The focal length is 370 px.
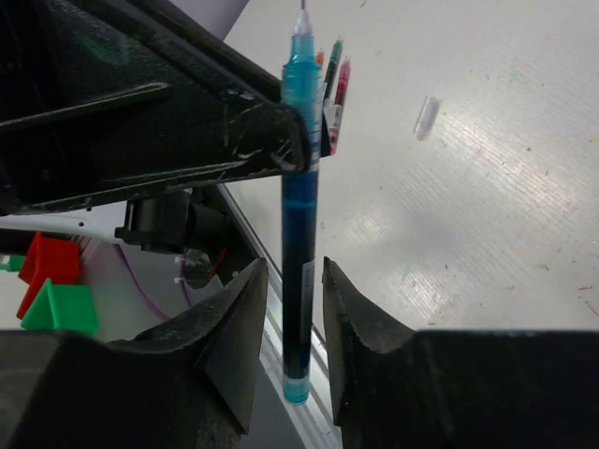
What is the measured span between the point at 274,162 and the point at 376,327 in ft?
0.145

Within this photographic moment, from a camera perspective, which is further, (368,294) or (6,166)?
(368,294)

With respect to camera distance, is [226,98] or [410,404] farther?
[226,98]

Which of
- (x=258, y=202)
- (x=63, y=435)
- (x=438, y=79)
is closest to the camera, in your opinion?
(x=63, y=435)

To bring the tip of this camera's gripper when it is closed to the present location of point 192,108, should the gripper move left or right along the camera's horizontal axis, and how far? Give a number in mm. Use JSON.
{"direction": "left", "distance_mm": 22}

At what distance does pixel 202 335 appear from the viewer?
0.076m

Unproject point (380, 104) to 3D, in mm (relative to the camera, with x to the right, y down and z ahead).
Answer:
(84, -135, 419)

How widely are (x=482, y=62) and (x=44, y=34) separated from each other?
1.221 feet

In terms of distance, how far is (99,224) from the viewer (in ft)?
1.312

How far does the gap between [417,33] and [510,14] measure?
3.61 inches

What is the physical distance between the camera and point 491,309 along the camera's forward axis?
319mm

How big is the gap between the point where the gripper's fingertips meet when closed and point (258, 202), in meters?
0.372

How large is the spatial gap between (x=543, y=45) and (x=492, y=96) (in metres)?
0.057

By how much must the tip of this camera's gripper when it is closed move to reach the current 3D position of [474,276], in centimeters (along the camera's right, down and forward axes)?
(15.8, 3.0, 18.2)

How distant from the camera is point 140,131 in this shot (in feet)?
0.307

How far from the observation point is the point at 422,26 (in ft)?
1.316

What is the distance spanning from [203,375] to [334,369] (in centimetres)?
3.7

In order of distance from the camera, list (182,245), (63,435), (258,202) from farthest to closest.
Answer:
(258,202), (182,245), (63,435)

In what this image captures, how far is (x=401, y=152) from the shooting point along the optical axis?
1.292 feet

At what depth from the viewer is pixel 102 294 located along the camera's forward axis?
0.735 metres

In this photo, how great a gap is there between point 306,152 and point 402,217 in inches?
12.32

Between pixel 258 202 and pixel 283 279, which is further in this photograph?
pixel 258 202

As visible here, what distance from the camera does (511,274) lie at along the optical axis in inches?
12.37

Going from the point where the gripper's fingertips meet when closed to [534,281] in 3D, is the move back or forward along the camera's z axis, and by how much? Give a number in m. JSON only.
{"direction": "forward", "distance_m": 0.154}

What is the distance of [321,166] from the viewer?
0.456 meters

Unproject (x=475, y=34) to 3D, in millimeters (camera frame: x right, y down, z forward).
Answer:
(169, -189, 364)

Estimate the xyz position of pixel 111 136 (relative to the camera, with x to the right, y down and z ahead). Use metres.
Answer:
(-0.052, -0.023, 0.097)
